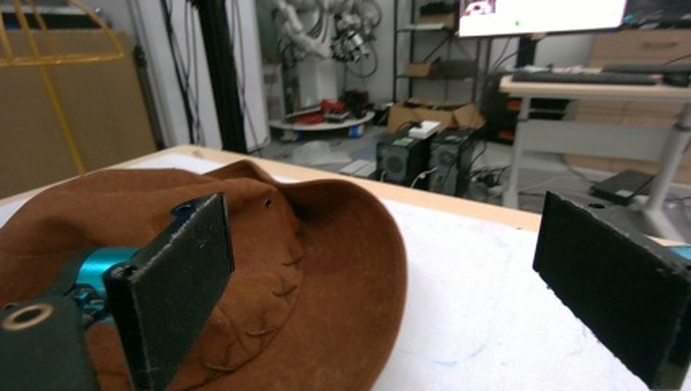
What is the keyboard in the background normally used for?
Typing on a computer
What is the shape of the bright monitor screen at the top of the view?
The monitor screen is rectangular.
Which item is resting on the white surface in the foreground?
A brown hat is resting on the white surface.
Give me the depth of the point at 137,111.
Looks like 1910 millimetres.
Please tell me the depth of the brim at 343,245 as seen from the camera.
The depth is 300 millimetres.
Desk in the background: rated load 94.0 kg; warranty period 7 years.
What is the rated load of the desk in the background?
94.0 kg
